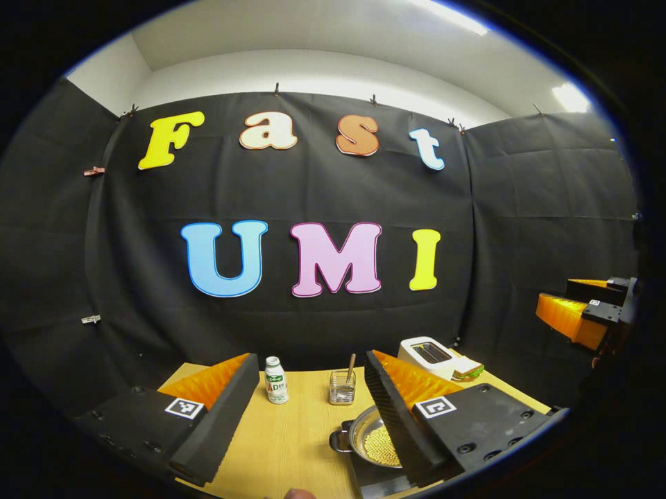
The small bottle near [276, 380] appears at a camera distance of 50.1cm.
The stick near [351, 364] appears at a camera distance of 58.3cm.
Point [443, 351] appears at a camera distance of 55.2cm.
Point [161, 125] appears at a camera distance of 62.8cm.
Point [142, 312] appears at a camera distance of 61.3cm.
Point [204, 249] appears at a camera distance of 69.8cm.
